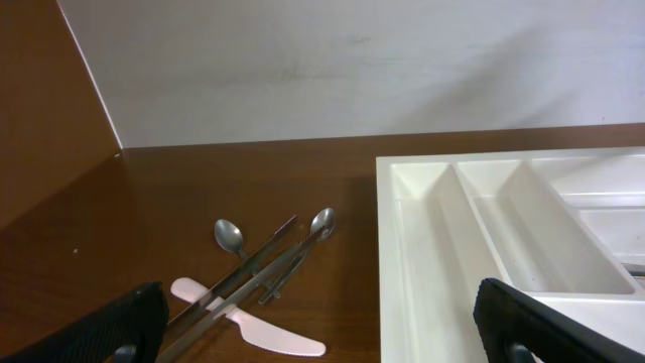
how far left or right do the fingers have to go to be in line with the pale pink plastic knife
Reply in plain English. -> The lateral shift required before the jaws line up with the pale pink plastic knife is 5.0 cm to the left.
